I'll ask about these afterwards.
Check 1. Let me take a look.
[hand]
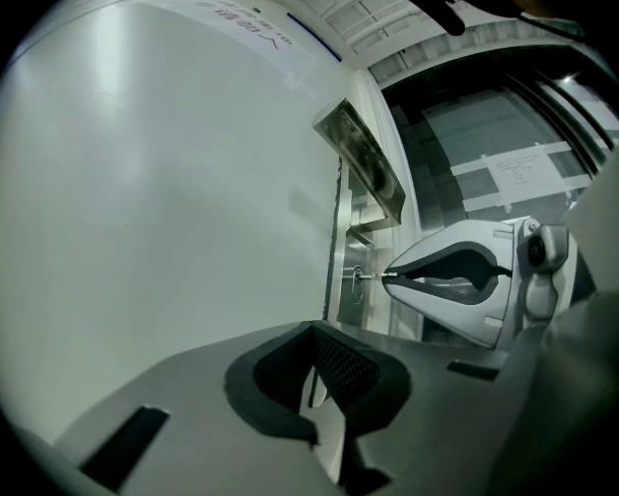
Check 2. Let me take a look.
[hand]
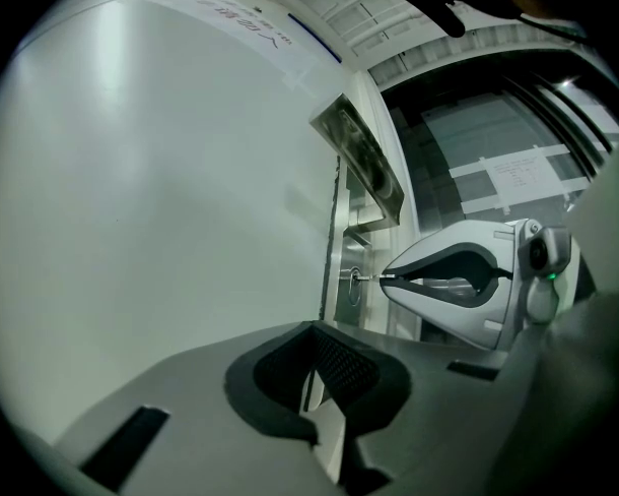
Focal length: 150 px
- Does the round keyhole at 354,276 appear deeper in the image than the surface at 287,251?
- yes
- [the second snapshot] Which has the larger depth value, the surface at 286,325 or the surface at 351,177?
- The surface at 351,177 is deeper.
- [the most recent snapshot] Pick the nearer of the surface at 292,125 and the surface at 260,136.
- The surface at 260,136 sits closer.
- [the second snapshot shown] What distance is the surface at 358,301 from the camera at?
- Estimated at 15.2 centimeters.
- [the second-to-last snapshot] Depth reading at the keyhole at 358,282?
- Around 15.5 centimeters.
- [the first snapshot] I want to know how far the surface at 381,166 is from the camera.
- Its depth is about 9.6 centimeters.
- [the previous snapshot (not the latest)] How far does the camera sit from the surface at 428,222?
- It's about 41.7 centimeters away.
